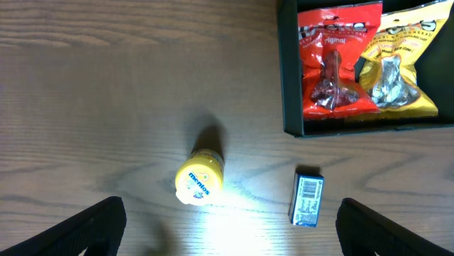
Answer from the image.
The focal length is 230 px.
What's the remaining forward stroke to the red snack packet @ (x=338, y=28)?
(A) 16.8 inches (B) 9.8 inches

B

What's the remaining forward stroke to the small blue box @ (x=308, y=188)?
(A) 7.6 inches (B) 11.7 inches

A

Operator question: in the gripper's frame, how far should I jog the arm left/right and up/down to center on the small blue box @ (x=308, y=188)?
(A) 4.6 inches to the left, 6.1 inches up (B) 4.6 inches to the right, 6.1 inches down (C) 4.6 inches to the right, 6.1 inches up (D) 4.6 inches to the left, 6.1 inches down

B

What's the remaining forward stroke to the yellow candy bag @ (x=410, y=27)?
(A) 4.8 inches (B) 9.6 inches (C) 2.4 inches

B

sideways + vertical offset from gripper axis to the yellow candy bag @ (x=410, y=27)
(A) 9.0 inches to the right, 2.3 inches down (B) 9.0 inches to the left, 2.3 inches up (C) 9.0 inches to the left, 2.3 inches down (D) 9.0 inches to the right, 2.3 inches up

D

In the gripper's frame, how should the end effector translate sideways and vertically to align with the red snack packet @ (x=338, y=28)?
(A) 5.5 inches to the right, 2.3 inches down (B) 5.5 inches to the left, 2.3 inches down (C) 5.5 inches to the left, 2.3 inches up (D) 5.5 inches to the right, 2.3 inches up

D

